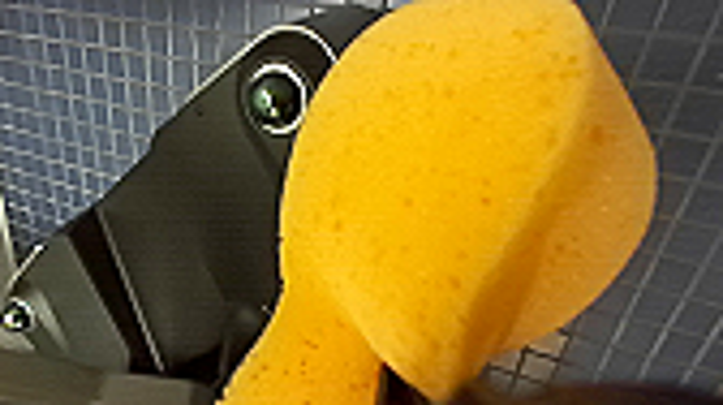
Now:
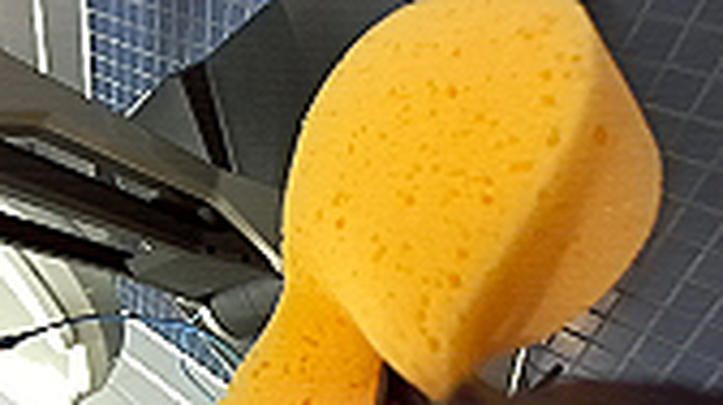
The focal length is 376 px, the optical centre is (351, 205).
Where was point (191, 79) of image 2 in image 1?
[81, 232]
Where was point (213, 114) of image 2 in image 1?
[111, 264]
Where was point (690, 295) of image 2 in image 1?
[620, 358]
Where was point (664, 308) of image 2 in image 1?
[600, 371]
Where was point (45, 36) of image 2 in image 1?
out of view
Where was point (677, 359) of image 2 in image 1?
out of view
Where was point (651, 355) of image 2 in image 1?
out of view
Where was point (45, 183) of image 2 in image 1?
out of view
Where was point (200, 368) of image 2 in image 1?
out of view
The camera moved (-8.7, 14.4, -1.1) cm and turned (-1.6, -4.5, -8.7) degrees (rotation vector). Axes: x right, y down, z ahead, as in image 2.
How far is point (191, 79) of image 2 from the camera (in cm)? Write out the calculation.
In image 1: (81, 232)
Lens distortion: small
Without the rotation = (81, 232) rotated by (1.6, 4.5, 8.7) degrees = (123, 184)
Parallax in y = 184 - 79 = 105 px
Pixels from centre = 184 - 205 = -21 px
Depth = (focal length * move down - pixels from centre * move ahead) / parallax = (376 * 14.4 - (-21) * (-1.1)) / 105 = (5414.4 - 23.1) / 105 = 5391.3 / 105 = 51.3 cm
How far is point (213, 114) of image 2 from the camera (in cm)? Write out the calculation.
In image 1: (111, 264)
Lens distortion: small
Without the rotation = (111, 264) rotated by (1.6, 4.5, 8.7) degrees = (146, 218)
Parallax in y = 218 - 114 = 104 px
Pixels from centre = 218 - 205 = 13 px
Depth = (focal length * move down - pixels from centre * move ahead) / parallax = (376 * 14.4 - 13 * (-1.1)) / 104 = (5414.4 - (-14.3)) / 104 = 5428.7 / 104 = 52.2 cm
